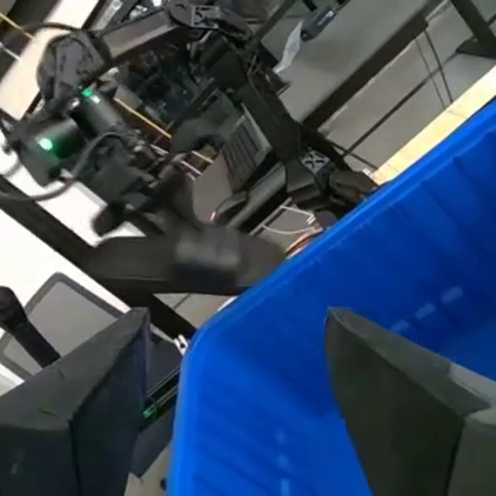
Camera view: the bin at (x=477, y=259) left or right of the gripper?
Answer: right
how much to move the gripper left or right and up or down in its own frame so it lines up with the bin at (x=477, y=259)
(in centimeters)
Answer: right by 27.1, down by 11.5
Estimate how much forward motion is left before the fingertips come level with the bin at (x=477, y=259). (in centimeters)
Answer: 32.8
